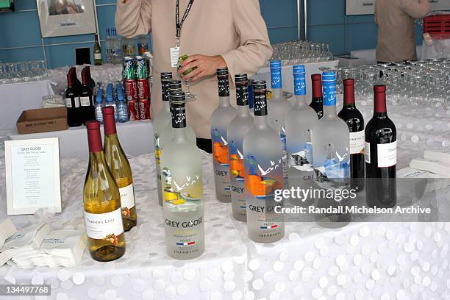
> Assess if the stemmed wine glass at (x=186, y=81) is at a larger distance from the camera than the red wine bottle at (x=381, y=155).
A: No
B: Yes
B
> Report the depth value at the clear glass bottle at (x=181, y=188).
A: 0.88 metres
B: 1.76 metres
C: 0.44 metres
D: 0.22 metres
B
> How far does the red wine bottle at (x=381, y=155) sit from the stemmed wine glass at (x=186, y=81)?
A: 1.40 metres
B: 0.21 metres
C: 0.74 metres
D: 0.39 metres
C
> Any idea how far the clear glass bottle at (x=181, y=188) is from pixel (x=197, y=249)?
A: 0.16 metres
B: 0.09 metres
A
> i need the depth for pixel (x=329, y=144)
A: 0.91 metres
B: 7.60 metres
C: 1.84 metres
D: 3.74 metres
C
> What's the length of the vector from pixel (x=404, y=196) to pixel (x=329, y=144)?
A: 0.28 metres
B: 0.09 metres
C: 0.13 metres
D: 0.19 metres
A
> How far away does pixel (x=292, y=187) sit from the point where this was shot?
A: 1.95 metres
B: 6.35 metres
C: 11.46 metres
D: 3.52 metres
A
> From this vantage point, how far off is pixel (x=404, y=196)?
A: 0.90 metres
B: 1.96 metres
B
